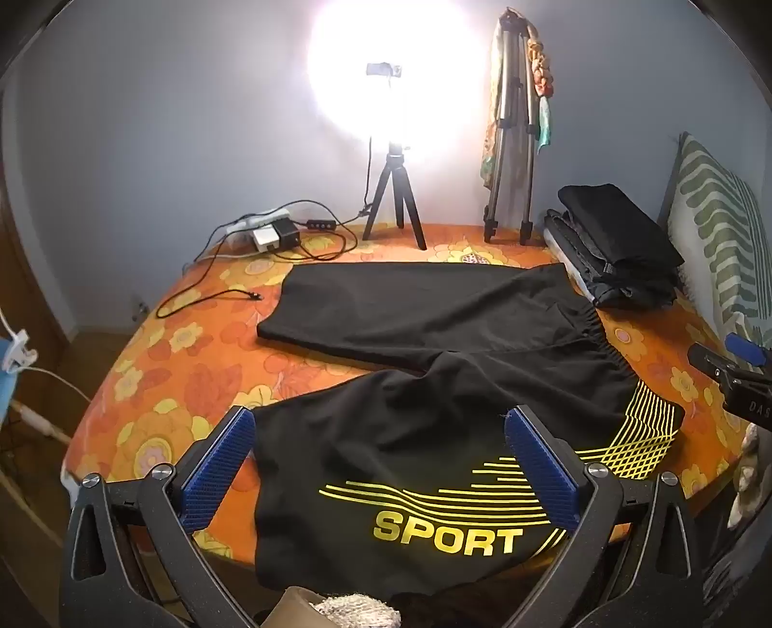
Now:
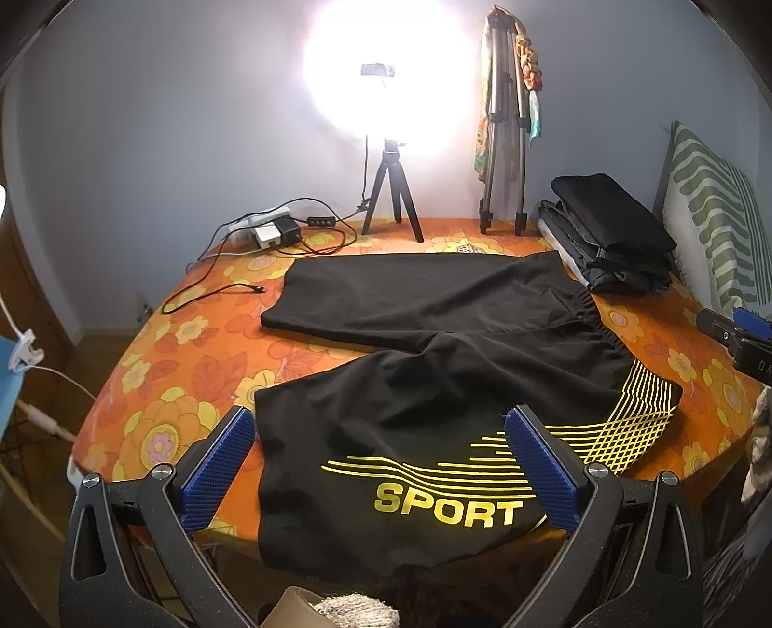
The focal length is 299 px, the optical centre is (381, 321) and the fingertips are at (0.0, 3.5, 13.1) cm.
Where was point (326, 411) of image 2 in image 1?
[324, 432]
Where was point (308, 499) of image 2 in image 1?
[304, 524]
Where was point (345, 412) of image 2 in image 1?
[343, 434]
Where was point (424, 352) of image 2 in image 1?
[428, 374]
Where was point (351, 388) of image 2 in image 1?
[350, 409]
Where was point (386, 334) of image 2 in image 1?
[387, 350]
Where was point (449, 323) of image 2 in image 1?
[451, 339]
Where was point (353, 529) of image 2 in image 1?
[351, 555]
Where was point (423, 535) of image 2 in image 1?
[422, 563]
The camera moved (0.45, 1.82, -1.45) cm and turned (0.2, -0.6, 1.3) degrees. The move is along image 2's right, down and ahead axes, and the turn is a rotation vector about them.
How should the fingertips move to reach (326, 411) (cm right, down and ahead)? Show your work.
In image 1: (324, 432)
Lens distortion: too large to triangulate
Depth ≈ 26.8 cm
Right of the camera ≈ -5.1 cm
Down from the camera ≈ 8.4 cm
Offset = (right, down, depth) - fingertips = (-5.1, 8.4, 26.8) - (0.0, 3.5, 13.1) = (-5.1, 4.9, 13.7) cm
Between the fingers? no
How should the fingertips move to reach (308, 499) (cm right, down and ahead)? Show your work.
In image 1: (304, 524)
Lens distortion: too large to triangulate
Depth ≈ 20.0 cm
Right of the camera ≈ -5.8 cm
Down from the camera ≈ 14.0 cm
Offset = (right, down, depth) - fingertips = (-5.8, 14.0, 20.0) - (0.0, 3.5, 13.1) = (-5.8, 10.5, 6.9) cm
Between the fingers? no
